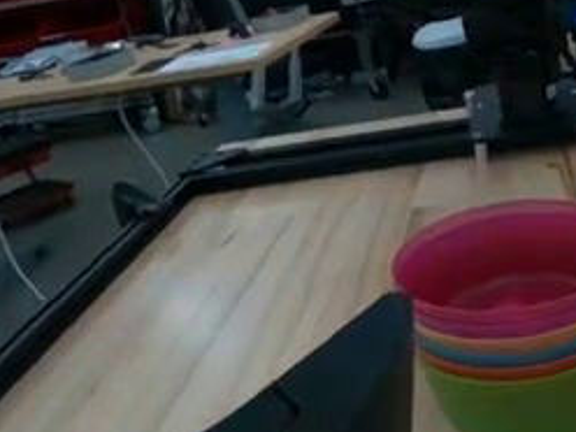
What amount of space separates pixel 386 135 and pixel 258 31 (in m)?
1.604

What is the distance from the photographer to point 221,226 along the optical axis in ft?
2.379

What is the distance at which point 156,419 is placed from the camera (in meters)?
0.457

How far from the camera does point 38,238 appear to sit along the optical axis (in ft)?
10.992

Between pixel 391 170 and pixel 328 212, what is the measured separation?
0.106 metres

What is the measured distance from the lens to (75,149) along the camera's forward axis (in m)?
4.545

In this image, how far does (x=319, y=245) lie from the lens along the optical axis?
626 millimetres

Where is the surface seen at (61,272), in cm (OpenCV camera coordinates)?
(-79.2, 20.4, 294.5)

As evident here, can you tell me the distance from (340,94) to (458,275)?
3409 millimetres

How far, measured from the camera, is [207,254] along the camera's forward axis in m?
0.671

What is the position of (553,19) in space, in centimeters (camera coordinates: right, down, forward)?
(24.5, -18.3, 66.2)

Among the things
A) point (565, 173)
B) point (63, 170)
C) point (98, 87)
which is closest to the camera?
point (565, 173)

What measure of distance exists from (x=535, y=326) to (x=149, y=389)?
0.267 metres

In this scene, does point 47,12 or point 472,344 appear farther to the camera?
point 47,12

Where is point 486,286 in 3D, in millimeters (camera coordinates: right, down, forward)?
(111, 40, 409)

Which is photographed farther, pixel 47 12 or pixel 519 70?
pixel 47 12

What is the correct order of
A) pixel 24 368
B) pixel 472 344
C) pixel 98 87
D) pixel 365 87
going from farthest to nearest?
pixel 365 87 > pixel 98 87 > pixel 24 368 > pixel 472 344

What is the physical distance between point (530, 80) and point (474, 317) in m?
0.443

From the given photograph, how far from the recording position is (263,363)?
478mm

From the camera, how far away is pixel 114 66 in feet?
7.473

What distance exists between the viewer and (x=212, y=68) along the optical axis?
1968mm

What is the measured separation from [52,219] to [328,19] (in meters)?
1.788

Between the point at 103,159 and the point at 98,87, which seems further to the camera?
the point at 103,159
